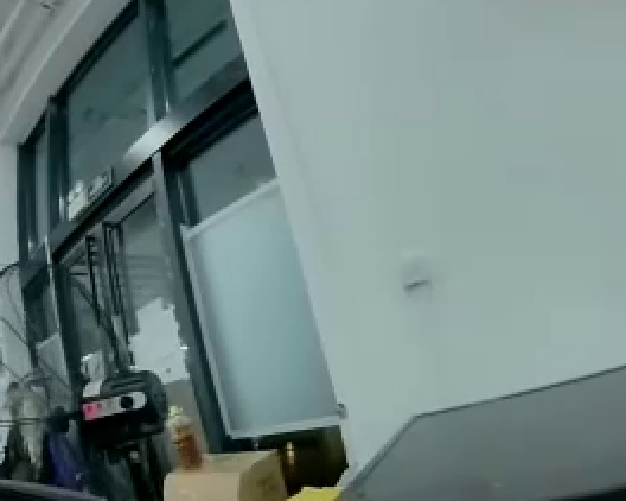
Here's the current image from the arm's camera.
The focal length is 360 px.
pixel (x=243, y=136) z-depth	210.7 cm
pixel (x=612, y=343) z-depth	78.9 cm
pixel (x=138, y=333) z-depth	223.4 cm
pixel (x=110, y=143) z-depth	283.1 cm
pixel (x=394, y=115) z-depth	121.4 cm
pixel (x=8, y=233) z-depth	333.9 cm
